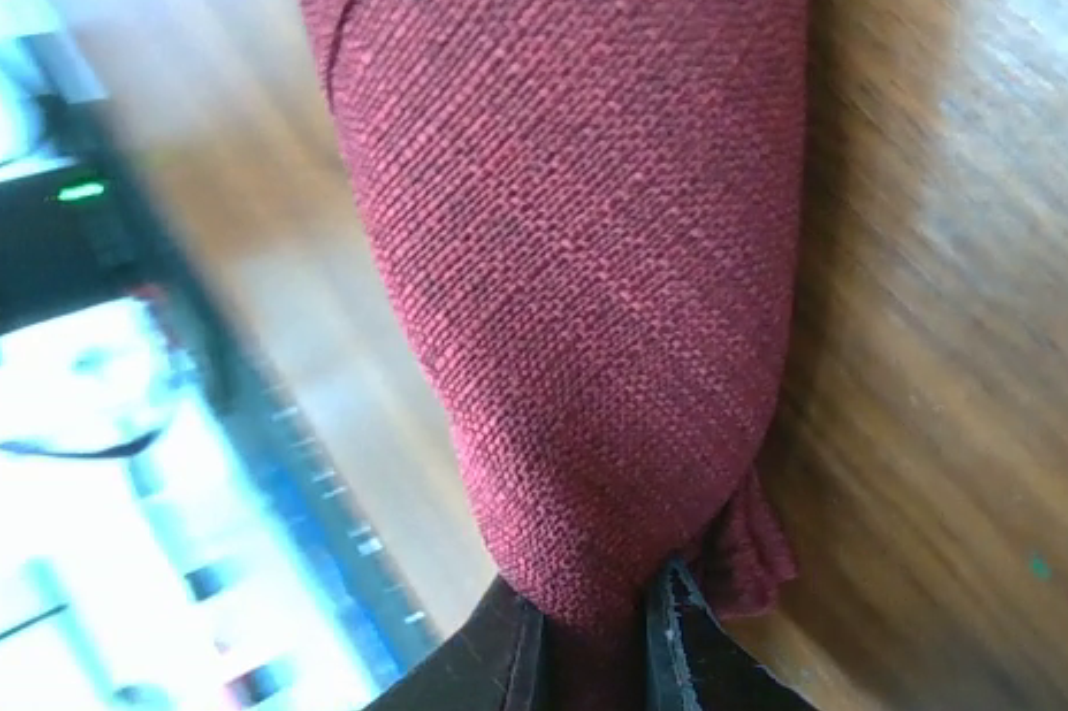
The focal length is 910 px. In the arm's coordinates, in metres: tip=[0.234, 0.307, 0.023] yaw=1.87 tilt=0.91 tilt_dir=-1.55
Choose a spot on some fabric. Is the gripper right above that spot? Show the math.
Fabric: pixel (562, 74)
Going straight down, the gripper lands at: (675, 525)
Offset right in the picture ≈ 0.011 m, after correcting for the viewing angle (in raw pixels, the point is left of the landing spot)
Offset up in the picture ≈ 0.082 m
Picture right, in the arm's axes = (cos(yaw), sin(yaw)) = (cos(1.87), sin(1.87)) = (-0.295, 0.956)
Picture up, in the arm's axes = (-sin(yaw), cos(yaw)) = (-0.956, -0.295)
Move = offset right * picture right + offset up * picture up = 0.011 * (-0.295, 0.956) + 0.082 * (-0.956, -0.295) = (-0.082, -0.014) m
Target = tip + move = (0.234, 0.307) + (-0.082, -0.014) = (0.152, 0.293) m
Distance to move = sqrt((-0.082)^2 + (-0.014)^2) = 0.083 m
Lined up (within 0.02 m)? 0.083 >= 0.02, so no
